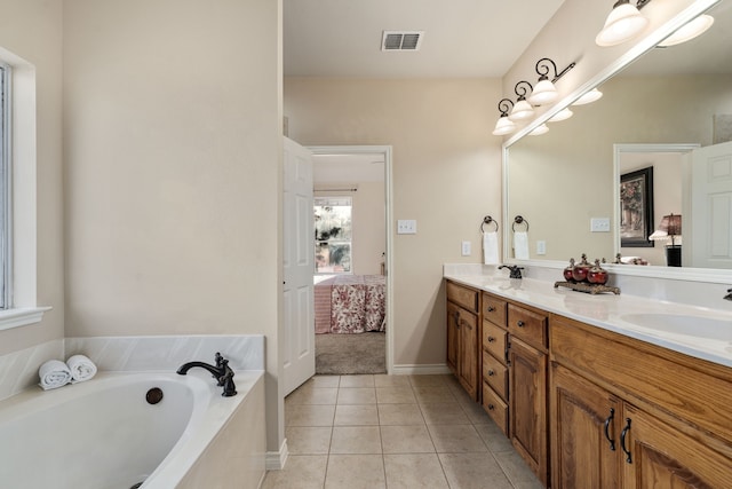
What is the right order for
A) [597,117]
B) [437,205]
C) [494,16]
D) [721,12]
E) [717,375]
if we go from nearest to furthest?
[717,375] < [721,12] < [597,117] < [494,16] < [437,205]

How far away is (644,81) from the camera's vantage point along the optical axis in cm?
152

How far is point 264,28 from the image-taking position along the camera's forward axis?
5.42 feet

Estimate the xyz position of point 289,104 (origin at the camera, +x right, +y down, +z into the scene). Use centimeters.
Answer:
(-67, -123, 290)

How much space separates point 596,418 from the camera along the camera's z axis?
42.5 inches

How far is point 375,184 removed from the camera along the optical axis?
6.42 metres

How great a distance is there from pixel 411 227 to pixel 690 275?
1.84m

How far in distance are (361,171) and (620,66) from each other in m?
4.71

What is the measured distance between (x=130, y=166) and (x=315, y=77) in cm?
181

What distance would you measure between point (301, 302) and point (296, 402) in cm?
73

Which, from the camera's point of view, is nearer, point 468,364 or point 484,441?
point 484,441

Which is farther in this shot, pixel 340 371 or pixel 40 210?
pixel 340 371

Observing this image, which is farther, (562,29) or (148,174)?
(562,29)

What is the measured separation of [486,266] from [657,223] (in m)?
1.49

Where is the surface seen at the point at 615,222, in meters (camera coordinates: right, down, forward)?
(1.29, -0.11, 1.70)

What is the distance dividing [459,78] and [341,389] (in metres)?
2.81

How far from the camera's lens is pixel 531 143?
253 cm

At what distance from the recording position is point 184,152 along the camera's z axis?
5.38 feet

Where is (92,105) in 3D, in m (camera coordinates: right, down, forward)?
(-1.34, -0.68, 1.61)

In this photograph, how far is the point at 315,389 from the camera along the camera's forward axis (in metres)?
2.60

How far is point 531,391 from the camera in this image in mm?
1485

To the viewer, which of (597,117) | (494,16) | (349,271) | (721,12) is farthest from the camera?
(349,271)

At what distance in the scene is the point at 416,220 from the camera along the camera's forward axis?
114 inches
